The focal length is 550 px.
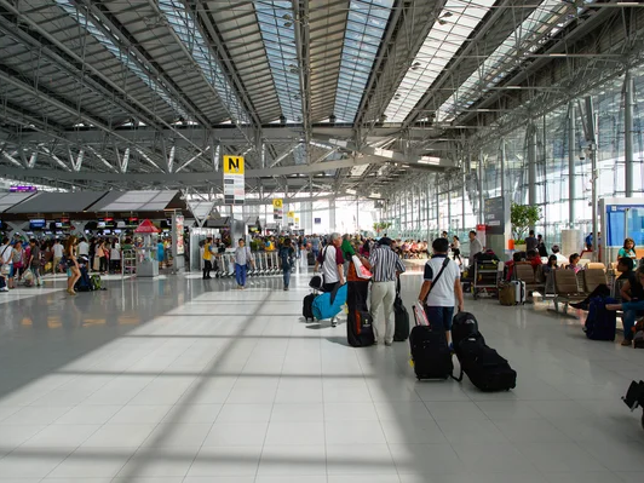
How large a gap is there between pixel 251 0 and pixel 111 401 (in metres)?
11.9

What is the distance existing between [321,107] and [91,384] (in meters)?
25.9

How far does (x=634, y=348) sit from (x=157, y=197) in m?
22.9

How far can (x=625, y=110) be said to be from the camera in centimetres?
1827

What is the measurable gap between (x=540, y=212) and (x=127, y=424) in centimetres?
2427

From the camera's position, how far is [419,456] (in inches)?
156

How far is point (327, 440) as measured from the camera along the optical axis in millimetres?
4306

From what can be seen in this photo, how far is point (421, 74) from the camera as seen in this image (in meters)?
23.9

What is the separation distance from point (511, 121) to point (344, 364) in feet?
79.4

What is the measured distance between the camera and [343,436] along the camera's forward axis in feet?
14.4

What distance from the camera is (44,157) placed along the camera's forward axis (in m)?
43.2

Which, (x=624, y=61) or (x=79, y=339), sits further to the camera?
(x=624, y=61)

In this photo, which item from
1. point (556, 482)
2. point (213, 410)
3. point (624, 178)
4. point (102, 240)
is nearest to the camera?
point (556, 482)

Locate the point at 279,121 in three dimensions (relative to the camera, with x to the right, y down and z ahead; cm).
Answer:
(-279, -777, 3530)

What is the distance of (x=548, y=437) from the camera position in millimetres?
4326

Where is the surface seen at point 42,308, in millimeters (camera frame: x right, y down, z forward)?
(-6759, 1612, 13099)

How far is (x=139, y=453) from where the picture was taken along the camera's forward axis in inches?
161

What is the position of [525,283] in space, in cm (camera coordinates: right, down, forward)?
(483, 100, 1299)

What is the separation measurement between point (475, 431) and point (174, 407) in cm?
277

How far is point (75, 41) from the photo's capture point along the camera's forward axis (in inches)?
725

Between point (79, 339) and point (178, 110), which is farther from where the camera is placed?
point (178, 110)

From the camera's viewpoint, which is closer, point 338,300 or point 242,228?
point 338,300

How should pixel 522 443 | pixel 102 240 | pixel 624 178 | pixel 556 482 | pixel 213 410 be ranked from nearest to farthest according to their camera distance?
pixel 556 482 < pixel 522 443 < pixel 213 410 < pixel 624 178 < pixel 102 240
